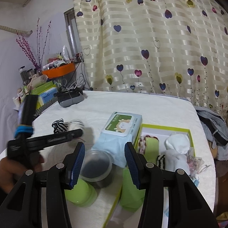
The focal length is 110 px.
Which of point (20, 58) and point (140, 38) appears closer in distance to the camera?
point (140, 38)

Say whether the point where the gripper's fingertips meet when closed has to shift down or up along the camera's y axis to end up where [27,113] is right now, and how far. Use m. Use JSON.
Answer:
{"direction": "up", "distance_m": 0.043}

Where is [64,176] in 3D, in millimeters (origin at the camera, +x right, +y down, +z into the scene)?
(-36, 47, 65)

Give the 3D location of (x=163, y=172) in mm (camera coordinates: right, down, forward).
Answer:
(41, 47, 72)

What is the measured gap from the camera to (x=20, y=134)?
0.120 m

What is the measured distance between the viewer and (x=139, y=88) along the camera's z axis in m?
0.726

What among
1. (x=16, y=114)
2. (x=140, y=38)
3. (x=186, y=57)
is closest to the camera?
(x=186, y=57)

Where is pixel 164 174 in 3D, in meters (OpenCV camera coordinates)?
(0.042, 0.047, 0.069)

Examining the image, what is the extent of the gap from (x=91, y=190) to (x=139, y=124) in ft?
0.661

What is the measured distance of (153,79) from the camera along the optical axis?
0.669m

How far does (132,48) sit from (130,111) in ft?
1.454

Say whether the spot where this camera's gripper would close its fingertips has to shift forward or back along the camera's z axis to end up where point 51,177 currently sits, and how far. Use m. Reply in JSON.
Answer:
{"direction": "back", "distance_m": 0.071}

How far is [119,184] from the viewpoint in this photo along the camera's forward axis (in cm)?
19.8

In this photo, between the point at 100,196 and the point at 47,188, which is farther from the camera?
the point at 100,196

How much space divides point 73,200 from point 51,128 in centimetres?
34.4

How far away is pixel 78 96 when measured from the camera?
54.7 cm

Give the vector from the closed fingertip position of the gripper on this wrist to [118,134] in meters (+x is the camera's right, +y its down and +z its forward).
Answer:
(0.022, 0.004, 0.106)

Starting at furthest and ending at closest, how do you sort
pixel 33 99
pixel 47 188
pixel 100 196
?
1. pixel 100 196
2. pixel 33 99
3. pixel 47 188

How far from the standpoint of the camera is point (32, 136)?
0.359 m

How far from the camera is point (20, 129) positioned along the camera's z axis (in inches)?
4.76

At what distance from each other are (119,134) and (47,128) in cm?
34.1

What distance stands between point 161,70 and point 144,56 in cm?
14.2

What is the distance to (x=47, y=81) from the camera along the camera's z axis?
0.730 meters

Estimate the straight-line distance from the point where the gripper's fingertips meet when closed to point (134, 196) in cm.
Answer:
11.7

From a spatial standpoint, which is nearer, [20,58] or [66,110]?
[66,110]

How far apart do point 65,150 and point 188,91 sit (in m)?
0.765

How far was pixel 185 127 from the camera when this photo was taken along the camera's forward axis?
12.22 inches
